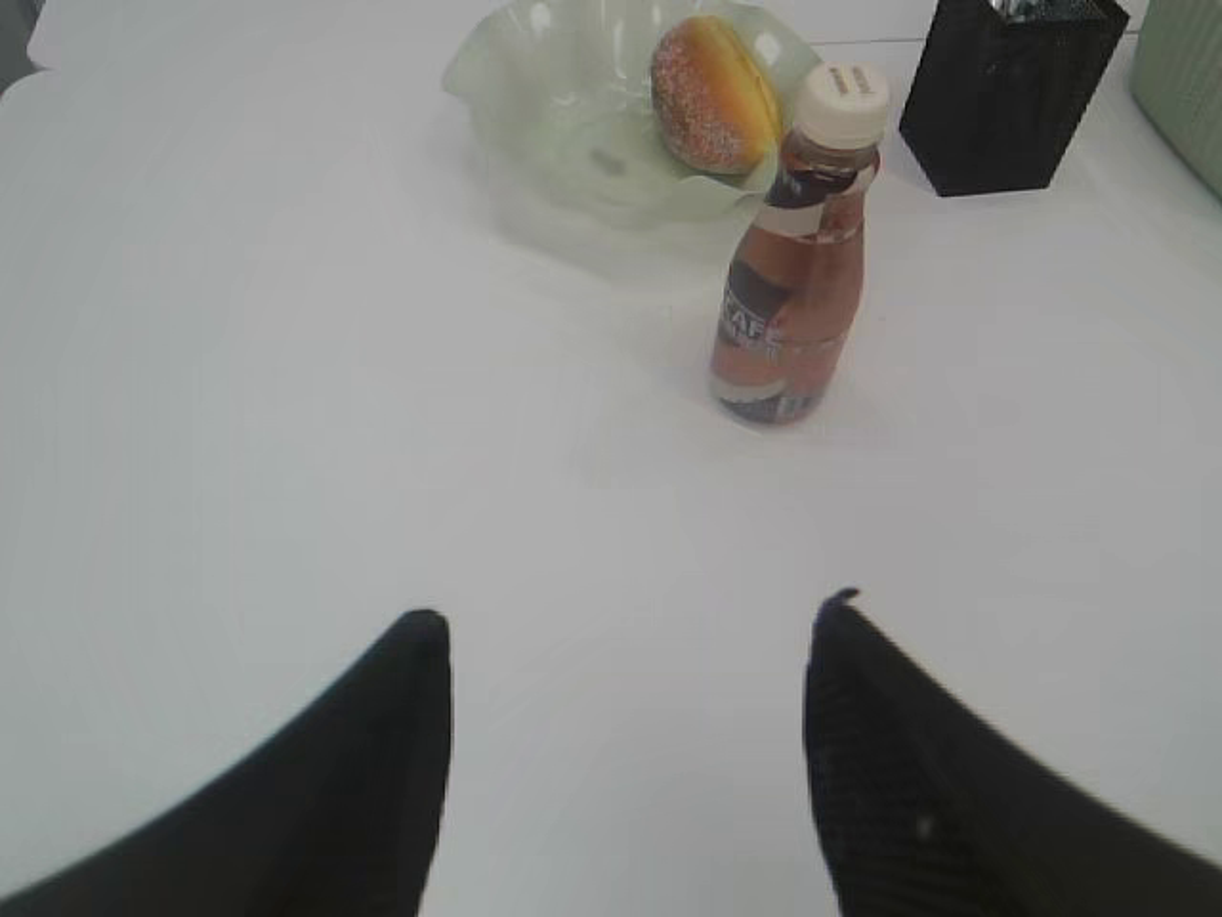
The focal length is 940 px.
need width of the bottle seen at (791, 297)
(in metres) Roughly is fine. It measures about 0.05 metres.
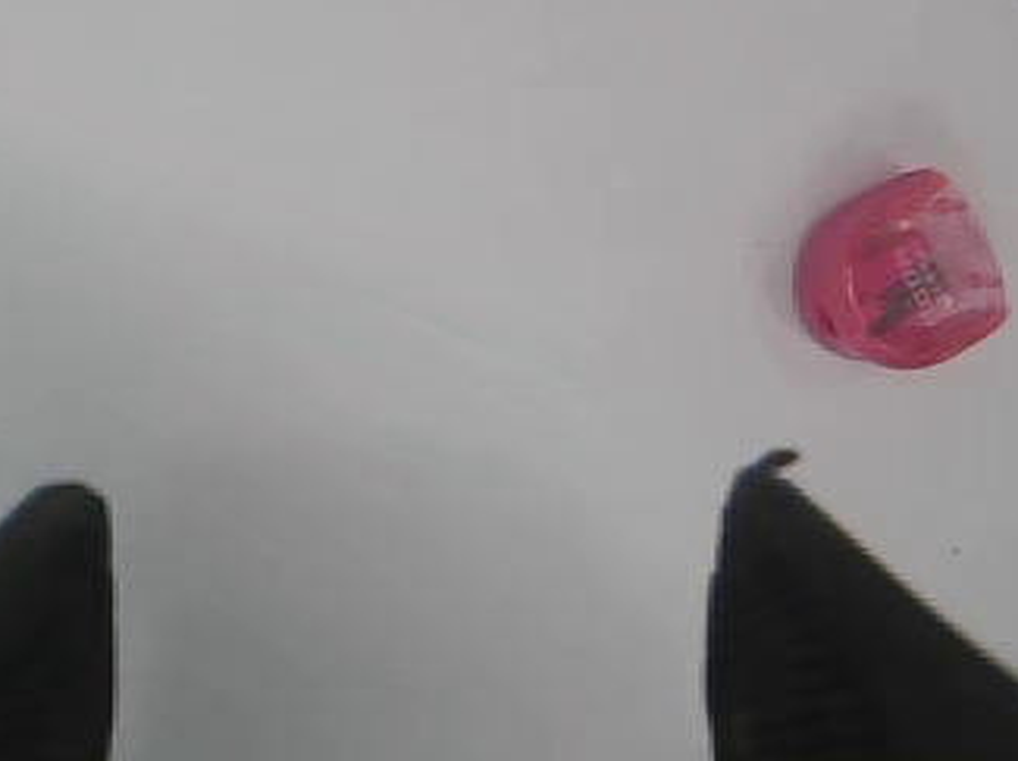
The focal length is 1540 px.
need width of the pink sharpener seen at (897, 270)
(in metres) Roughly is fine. It measures about 0.04 metres.
